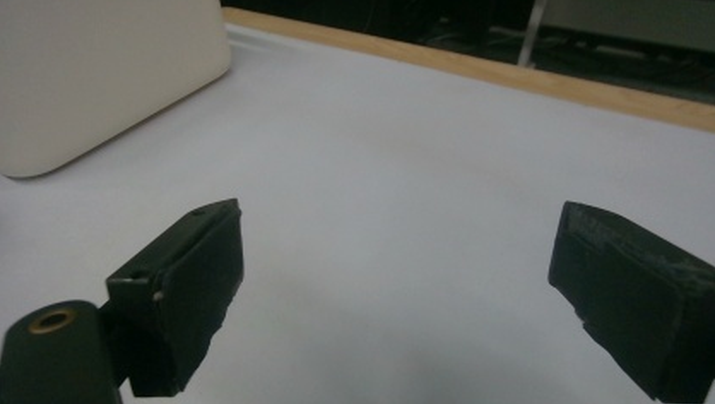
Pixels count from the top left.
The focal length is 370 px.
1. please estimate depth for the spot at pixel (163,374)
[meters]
About 0.066 meters from the camera.
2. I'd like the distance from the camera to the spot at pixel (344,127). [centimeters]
Maybe 34.3 centimeters.
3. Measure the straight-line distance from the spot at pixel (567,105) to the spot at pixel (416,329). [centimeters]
Roughly 28.3 centimeters in a straight line.
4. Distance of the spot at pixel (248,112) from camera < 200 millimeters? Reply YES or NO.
NO
